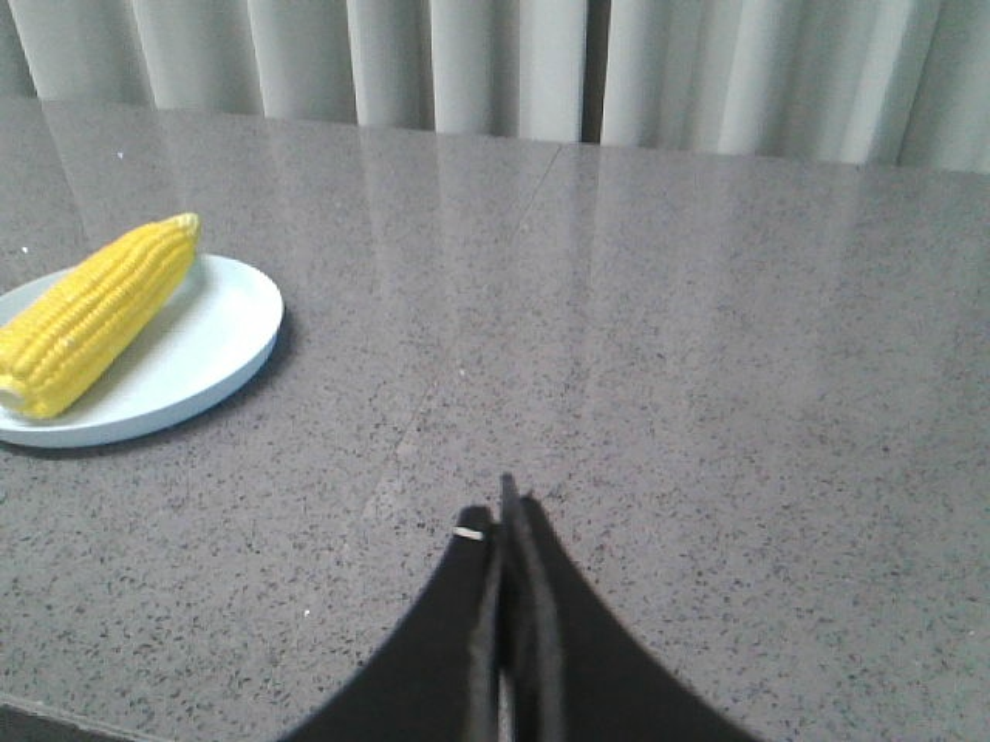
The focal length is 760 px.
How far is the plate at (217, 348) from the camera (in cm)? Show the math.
Physical size ≈ 15.7 cm
Edges: (56, 448), (271, 281)
Size in the image = √((271 - 56)² + (448 - 281)²) = 272 px
Distance from the camera = focal length × physical size / size in the image = 760 × 15.7 / 272 = 43.9 cm
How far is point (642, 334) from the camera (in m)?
0.470
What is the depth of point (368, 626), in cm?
29.7
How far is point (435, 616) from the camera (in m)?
0.082
